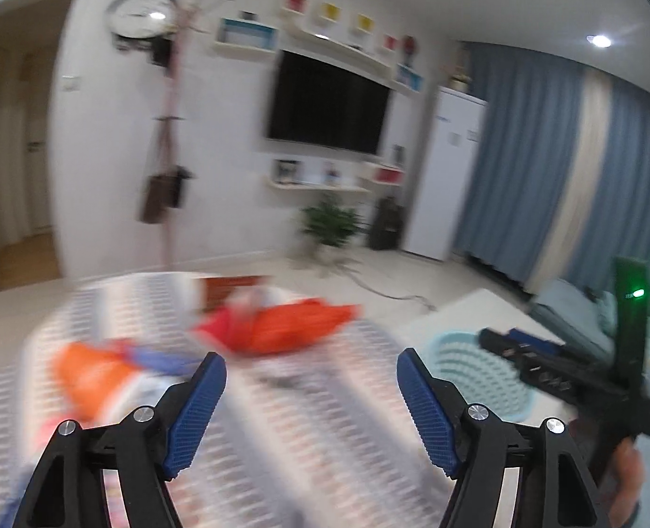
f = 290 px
farther of the orange packet at (91, 378) and the spot at pixel (484, 63) ... The spot at pixel (484, 63).
the spot at pixel (417, 51) camera depth ... 215 centimeters.
the spot at pixel (381, 158) camera range ... 250 centimeters.
the spot at pixel (100, 109) distance from viewpoint ... 107 centimeters.
